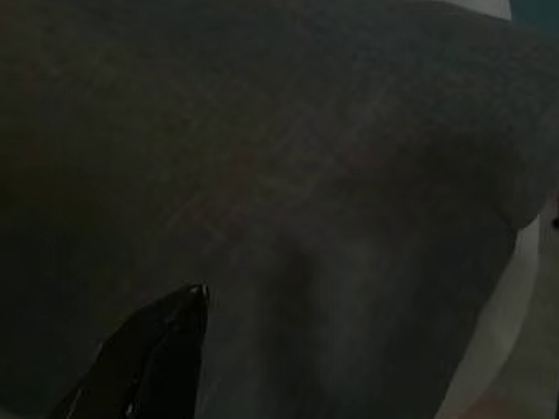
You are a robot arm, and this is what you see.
farthest of the spot at (251, 9) and the spot at (419, 281):
The spot at (251, 9)
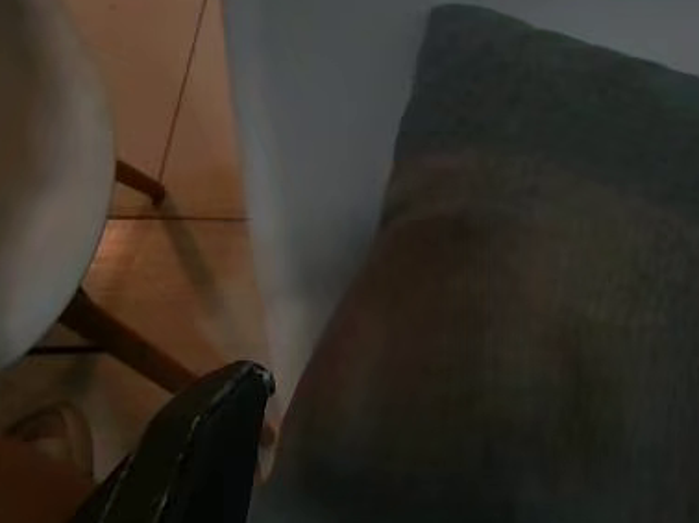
farthest of the spot at (320, 26) and the spot at (627, 520):
The spot at (320, 26)
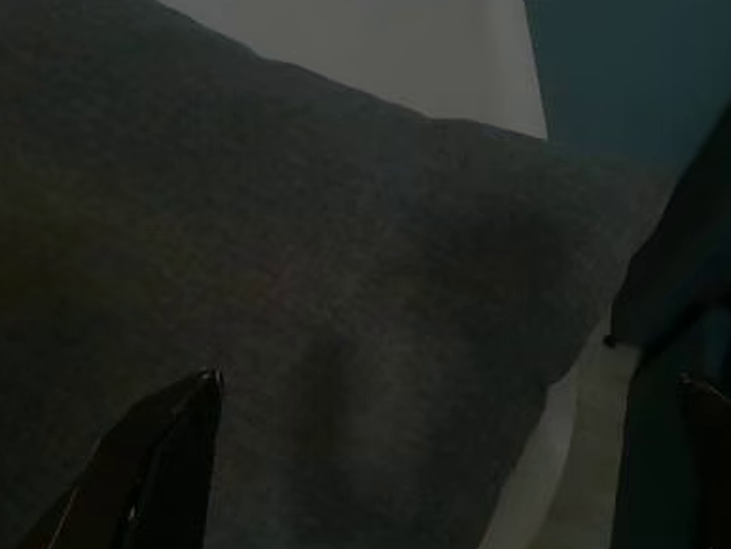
farthest of the spot at (160, 483) and the spot at (586, 203):
The spot at (586, 203)
